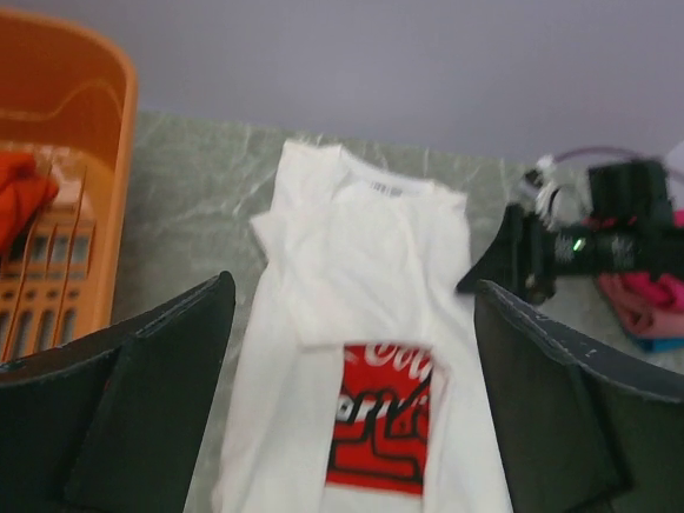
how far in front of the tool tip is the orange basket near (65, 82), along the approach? 0.297 meters
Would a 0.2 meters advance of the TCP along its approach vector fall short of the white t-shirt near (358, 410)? no
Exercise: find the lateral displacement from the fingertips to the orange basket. 0.286 meters to the left
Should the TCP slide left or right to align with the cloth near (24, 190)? left
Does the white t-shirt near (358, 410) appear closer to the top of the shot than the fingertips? no
